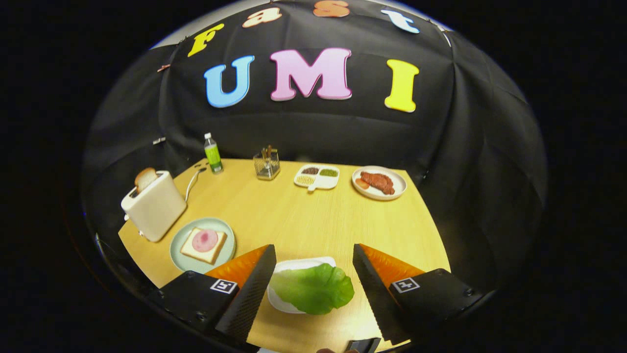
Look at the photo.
The green bottle at (212, 155) lies at roughly 59.5 centimeters from the camera.
A string stretched from the wooden table at (303, 216) to the white divided dish at (316, 177) would measure 20.1 centimeters.
The depth of the wooden table at (303, 216) is 41.9 centimeters.
